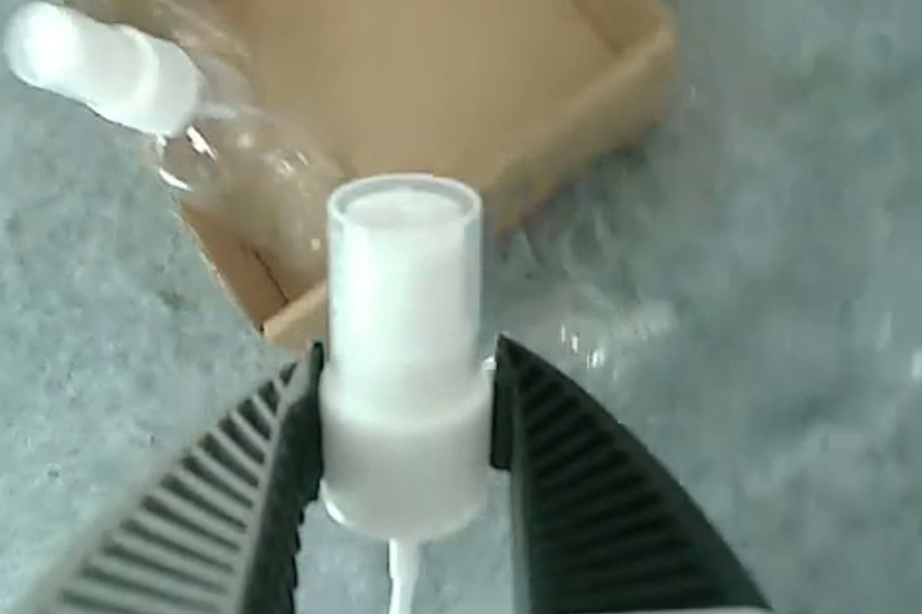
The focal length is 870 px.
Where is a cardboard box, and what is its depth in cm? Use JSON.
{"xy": [426, 8], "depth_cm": 34.8}
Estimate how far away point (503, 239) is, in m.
0.318
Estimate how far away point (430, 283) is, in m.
0.113
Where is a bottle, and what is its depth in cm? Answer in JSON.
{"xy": [237, 162], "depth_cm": 26.7}
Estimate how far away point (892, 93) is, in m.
0.303
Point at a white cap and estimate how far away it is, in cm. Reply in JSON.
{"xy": [131, 76], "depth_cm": 21.4}
